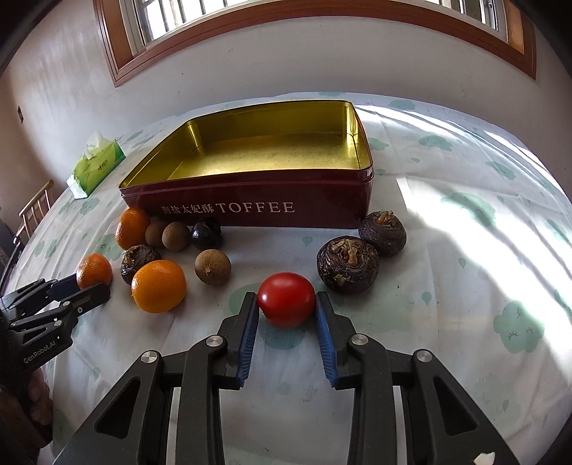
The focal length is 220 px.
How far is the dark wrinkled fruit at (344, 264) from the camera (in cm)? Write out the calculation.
Physical span ≈ 3.7 cm
Endpoints: (316, 264), (378, 264)
Span in the image = 378 − 316 = 62 px
Depth = focal length × physical span / span in the image = 220 × 3.7 / 62 = 13.1 cm
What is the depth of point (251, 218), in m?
0.17
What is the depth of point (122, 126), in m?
0.71
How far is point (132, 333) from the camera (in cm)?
12.6
